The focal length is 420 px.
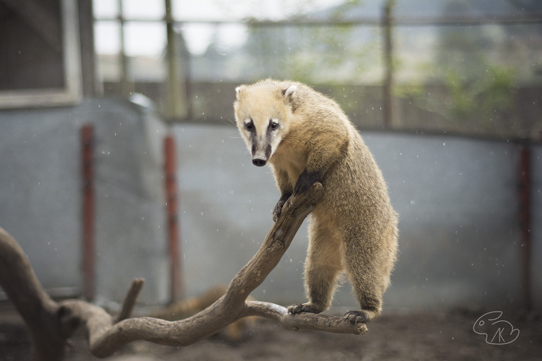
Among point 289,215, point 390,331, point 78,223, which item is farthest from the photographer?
point 78,223

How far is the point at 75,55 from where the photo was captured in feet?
17.7

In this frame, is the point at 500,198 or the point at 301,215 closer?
the point at 301,215

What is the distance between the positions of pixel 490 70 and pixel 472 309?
2705 millimetres

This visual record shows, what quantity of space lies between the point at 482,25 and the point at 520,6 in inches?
17.5

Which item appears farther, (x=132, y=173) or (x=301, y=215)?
(x=132, y=173)

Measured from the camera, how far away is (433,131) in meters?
4.71

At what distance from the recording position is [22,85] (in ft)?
17.8

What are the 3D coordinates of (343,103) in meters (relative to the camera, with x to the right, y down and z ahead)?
(0.85, -0.90, 4.90)

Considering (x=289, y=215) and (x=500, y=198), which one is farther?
(x=500, y=198)

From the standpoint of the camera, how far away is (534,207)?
177 inches

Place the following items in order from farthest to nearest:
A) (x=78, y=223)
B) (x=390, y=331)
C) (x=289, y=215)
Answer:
(x=78, y=223)
(x=390, y=331)
(x=289, y=215)

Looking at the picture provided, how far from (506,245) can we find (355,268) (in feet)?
10.3

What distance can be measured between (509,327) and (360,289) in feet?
10.0

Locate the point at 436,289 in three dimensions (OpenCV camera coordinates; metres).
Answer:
(1.86, 1.22, 4.70)

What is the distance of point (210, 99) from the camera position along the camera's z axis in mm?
5121

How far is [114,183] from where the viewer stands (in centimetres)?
524

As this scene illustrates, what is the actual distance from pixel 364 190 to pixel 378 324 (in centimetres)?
287

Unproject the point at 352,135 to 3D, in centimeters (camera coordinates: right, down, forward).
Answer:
(47, -26, 242)

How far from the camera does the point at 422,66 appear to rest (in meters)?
4.88

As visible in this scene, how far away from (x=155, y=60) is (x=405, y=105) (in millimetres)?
3058

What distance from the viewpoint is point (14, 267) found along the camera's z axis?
136 inches

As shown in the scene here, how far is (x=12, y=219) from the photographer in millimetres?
5320
